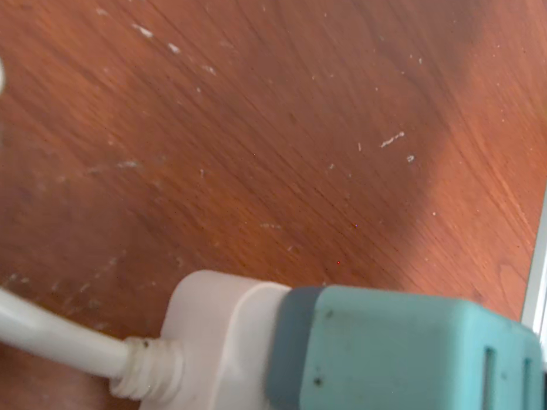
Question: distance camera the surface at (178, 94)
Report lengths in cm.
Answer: 11.0 cm

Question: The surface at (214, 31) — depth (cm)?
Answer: 11.6 cm

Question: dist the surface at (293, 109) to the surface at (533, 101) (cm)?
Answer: 22.9 cm

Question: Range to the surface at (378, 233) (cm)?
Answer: 15.9 cm

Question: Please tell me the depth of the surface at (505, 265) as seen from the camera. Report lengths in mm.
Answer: 232 mm

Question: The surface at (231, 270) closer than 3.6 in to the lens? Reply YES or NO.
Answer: NO

